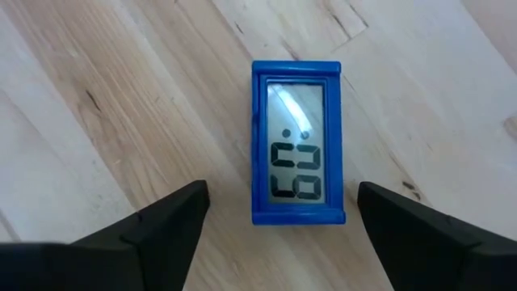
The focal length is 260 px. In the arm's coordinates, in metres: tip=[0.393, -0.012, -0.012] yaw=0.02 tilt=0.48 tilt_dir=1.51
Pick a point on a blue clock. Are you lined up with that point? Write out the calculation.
Blue clock: pixel (296, 141)
Where the gripper would land: (284, 192)
Error right in the picture ~ 0.001 m
Error up in the picture ~ 0.018 m
Picture right, in the arm's axes = (cos(yaw), sin(yaw)) = (cos(0.02), sin(0.02)) = (1.000, 0.020)
Picture up, in the arm's axes = (-sin(yaw), cos(yaw)) = (-0.020, 1.000)
Move = error right * picture right + error up * picture up = 0.001 * (1.000, 0.020) + 0.018 * (-0.020, 1.000) = (0.001, 0.018) m
Goal = tip + move = (0.393, -0.012) + (0.001, 0.018) = (0.394, 0.006) m
Distance to move = sqrt(0.001**2 + 0.018**2) = 0.018 m
Lined up (within 0.02 m)? 0.018 < 0.02, so yes
